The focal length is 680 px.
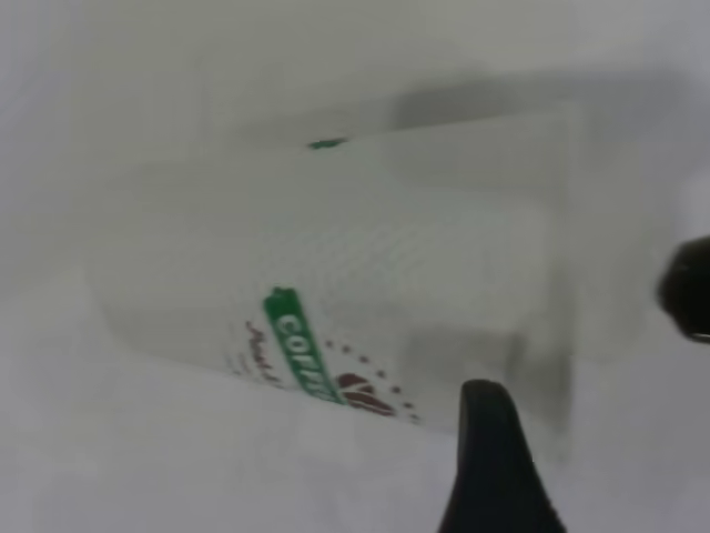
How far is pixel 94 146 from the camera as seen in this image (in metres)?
0.248

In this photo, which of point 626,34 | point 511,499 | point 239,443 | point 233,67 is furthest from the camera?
point 239,443

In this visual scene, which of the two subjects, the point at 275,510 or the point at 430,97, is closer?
the point at 430,97

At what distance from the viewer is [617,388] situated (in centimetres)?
22.5

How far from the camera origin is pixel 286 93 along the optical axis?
231 mm

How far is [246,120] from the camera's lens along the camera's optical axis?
235mm

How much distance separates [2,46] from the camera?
0.822 feet

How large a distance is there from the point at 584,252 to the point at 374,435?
9.6 centimetres

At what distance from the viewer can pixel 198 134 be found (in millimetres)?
239

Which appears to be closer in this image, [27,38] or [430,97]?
[430,97]

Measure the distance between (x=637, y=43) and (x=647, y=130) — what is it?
0.085 ft

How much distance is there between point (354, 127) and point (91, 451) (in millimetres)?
161

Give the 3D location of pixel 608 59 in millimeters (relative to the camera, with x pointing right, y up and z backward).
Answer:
(75, 66, -210)

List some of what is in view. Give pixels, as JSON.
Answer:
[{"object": "cup", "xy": [333, 267]}]

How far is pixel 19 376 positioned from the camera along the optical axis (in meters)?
0.267

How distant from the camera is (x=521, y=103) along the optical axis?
0.217 metres

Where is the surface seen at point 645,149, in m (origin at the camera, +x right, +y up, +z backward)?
(0.087, 0.039, -0.212)

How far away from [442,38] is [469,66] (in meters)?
0.013
